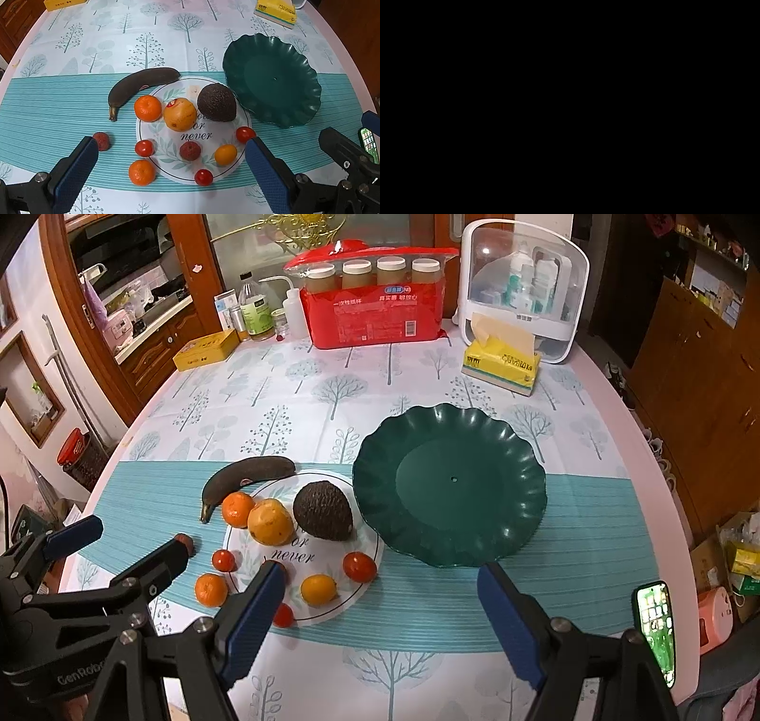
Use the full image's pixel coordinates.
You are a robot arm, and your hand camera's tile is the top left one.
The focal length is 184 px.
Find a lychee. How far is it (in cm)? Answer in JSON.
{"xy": [190, 151], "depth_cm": 25.9}
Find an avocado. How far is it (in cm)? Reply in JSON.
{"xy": [217, 102], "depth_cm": 27.9}
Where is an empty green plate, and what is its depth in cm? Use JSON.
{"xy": [273, 78], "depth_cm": 35.1}
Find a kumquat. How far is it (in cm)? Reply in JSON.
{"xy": [226, 155], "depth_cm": 25.1}
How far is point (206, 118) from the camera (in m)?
0.294
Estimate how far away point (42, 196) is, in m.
0.052
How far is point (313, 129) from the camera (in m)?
0.286
